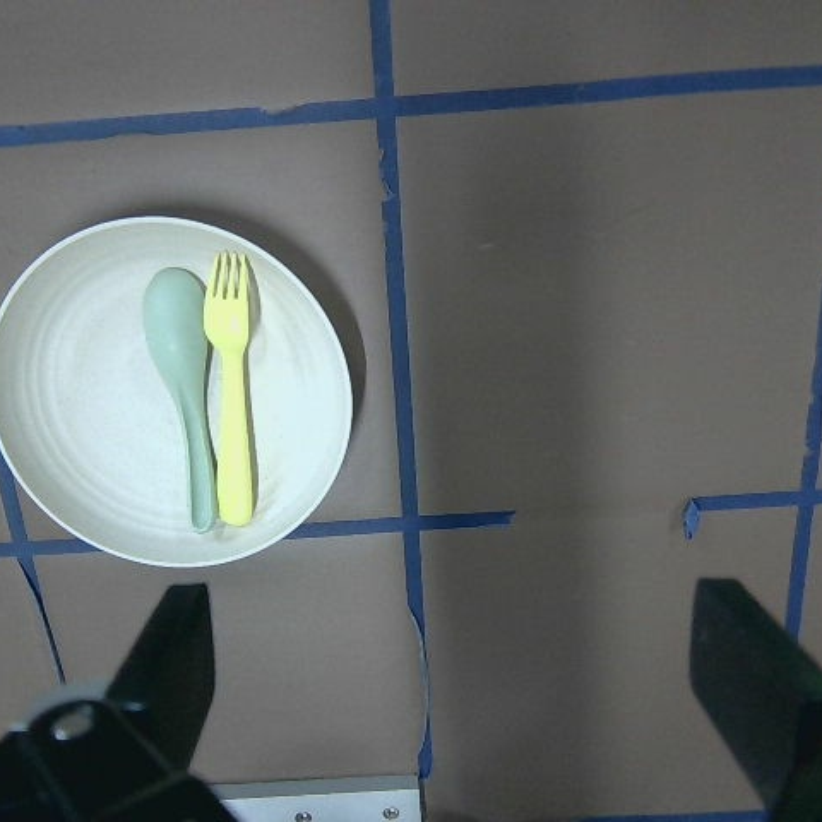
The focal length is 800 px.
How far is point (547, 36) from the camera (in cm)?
40.0
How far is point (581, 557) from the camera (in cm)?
49.3
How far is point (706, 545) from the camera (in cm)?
49.1
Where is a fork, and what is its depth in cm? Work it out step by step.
Position in the image: (228, 291)
Opposite edges: (226, 252), (230, 523)
Size in pixels = sqrt((230 - 226)^2 + (523 - 252)^2) = 271 px
Real size: about 15.4 cm
Depth = focal length * real size / size in pixels = 800 * 15.4 / 271 = 45.5 cm
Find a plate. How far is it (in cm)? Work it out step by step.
Position in the image: (79, 403)
Opposite edges: (35, 260), (298, 523)
Size in pixels = sqrt((298 - 35)^2 + (523 - 260)^2) = 372 px
Real size: about 19.9 cm
Depth = focal length * real size / size in pixels = 800 * 19.9 / 372 = 42.8 cm
